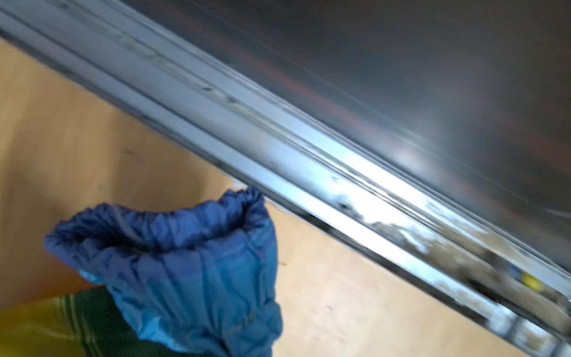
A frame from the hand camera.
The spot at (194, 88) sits 20.6 centimetres from the camera.
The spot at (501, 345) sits 19.5 centimetres from the camera.
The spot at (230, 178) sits 16.8 centimetres from the camera.
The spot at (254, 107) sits 21.4 centimetres from the camera.
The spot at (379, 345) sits 18.4 centimetres from the camera.
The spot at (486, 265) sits 24.1 centimetres from the camera.
